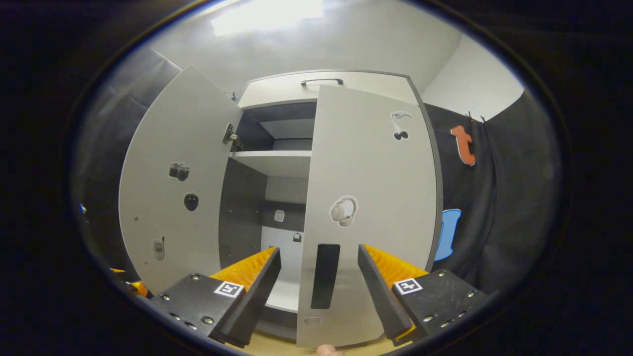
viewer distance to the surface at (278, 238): 57 centimeters
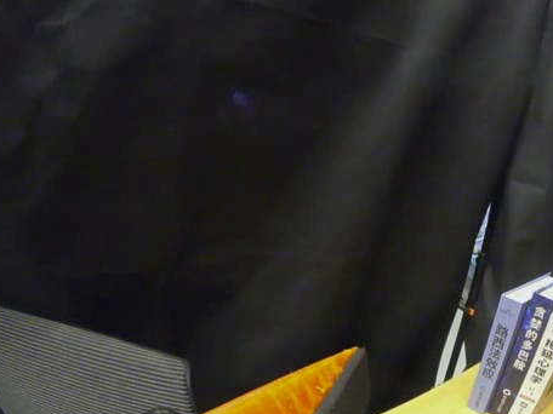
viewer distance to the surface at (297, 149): 51 centimeters
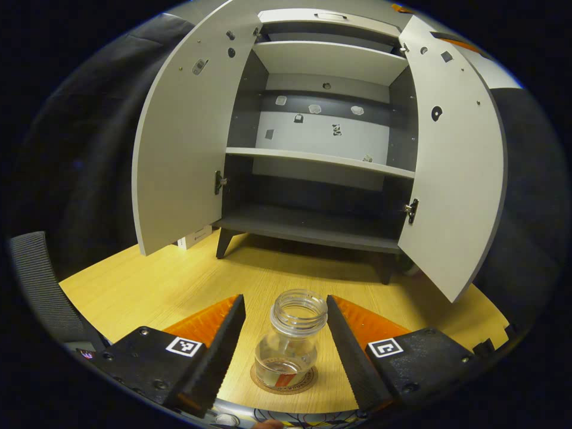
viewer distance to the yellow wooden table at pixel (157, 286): 34 centimeters
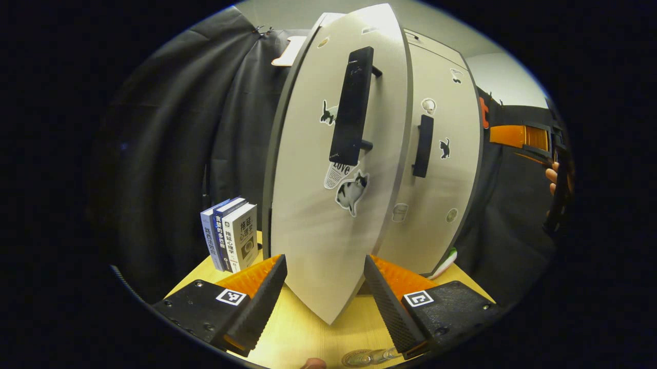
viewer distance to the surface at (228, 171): 64 centimeters
